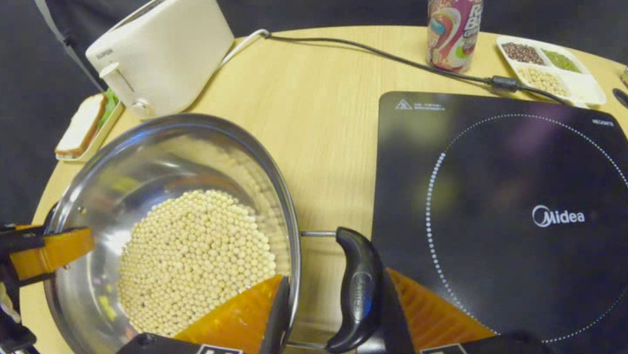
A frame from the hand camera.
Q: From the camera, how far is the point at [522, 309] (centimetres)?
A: 12.2
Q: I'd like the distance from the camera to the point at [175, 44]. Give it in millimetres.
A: 298
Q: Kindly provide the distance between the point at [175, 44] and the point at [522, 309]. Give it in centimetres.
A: 46.4
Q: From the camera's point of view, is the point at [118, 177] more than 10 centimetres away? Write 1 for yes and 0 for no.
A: 1
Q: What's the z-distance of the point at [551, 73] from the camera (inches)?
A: 10.4
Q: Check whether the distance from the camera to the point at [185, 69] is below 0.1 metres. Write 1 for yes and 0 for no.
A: 0
